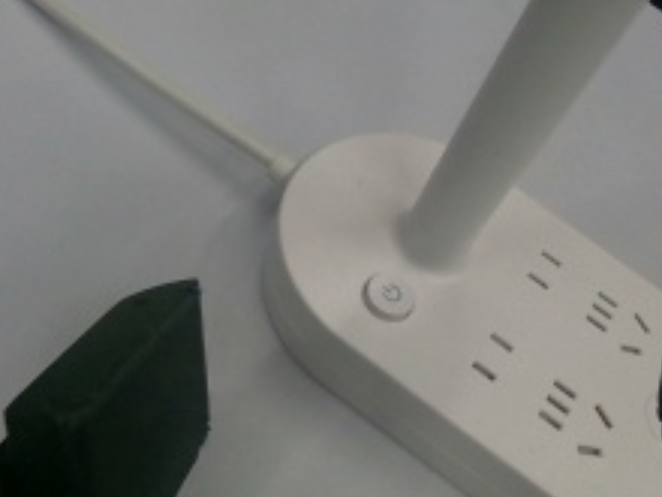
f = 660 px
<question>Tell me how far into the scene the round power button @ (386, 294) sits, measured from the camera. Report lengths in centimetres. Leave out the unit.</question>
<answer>19.8</answer>
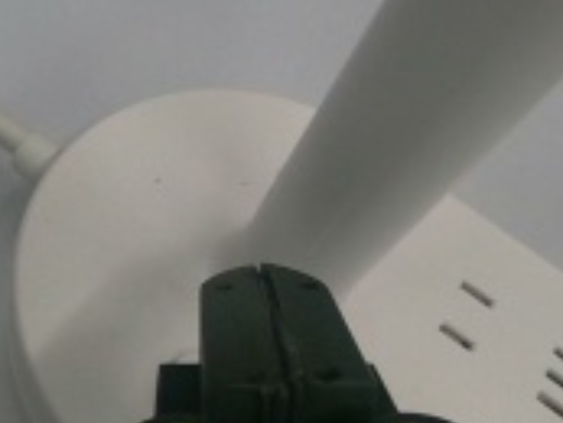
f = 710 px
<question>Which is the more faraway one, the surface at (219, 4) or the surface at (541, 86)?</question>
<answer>surface at (219, 4)</answer>
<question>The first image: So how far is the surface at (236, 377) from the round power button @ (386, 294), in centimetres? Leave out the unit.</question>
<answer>5.4</answer>
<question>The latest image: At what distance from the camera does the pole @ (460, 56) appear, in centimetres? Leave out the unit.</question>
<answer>8.1</answer>
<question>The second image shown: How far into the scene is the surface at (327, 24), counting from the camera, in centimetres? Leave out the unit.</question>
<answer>23.5</answer>
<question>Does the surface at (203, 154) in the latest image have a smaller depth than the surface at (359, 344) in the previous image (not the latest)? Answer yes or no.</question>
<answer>Yes.</answer>
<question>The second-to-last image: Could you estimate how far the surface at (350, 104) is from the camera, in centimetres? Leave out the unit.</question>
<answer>29.1</answer>
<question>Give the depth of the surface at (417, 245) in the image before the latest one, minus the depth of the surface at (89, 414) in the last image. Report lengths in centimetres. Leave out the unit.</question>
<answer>9.0</answer>
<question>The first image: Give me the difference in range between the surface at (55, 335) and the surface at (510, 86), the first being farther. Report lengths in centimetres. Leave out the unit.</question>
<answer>4.6</answer>
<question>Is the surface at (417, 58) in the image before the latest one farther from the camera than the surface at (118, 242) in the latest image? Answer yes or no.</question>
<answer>Yes.</answer>
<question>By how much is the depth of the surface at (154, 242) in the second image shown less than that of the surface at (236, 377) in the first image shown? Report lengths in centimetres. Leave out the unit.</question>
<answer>6.9</answer>
